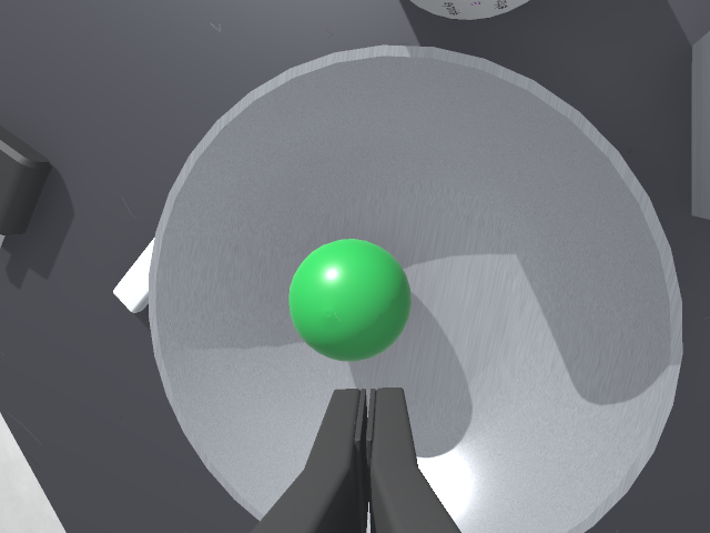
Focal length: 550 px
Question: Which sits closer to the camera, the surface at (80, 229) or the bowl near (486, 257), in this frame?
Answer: the bowl near (486, 257)

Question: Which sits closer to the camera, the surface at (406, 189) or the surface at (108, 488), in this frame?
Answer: the surface at (406, 189)

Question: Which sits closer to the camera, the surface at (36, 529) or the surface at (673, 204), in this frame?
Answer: the surface at (673, 204)

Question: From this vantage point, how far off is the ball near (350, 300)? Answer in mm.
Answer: 172 millimetres

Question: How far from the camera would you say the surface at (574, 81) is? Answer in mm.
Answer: 183 millimetres

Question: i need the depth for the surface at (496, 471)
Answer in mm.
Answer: 192 millimetres

